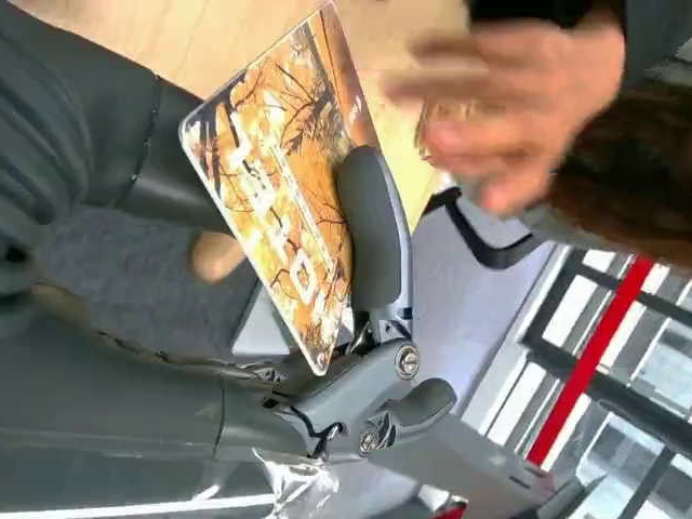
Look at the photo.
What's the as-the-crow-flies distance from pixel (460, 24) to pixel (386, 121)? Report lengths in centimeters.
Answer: Approx. 12.9 centimeters
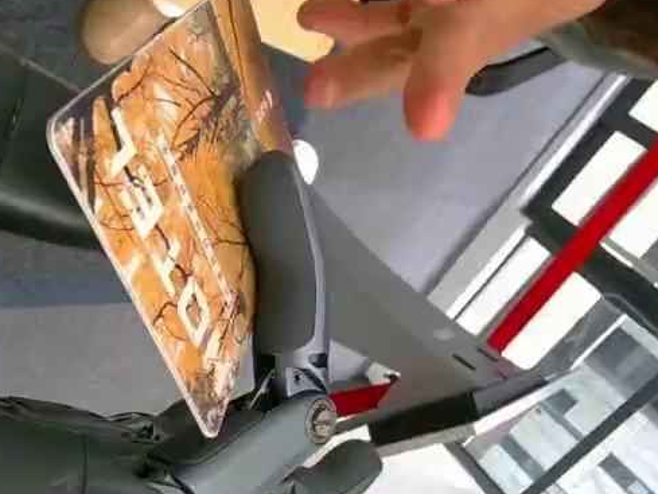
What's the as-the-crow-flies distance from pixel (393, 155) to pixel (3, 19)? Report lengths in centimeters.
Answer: Approx. 134.8 centimeters
